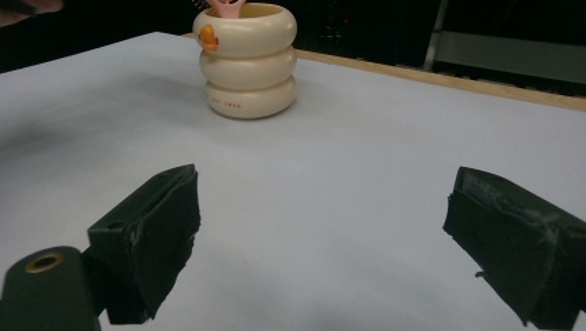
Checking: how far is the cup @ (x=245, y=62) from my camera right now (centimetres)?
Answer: roughly 28.0 cm
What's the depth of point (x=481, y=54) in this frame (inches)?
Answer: roughly 56.8 in
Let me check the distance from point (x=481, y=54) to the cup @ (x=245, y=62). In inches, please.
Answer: roughly 61.8 in
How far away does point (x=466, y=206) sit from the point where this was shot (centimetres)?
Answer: roughly 8.4 cm
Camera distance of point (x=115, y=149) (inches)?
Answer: roughly 11.0 in
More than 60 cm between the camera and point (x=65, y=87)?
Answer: no
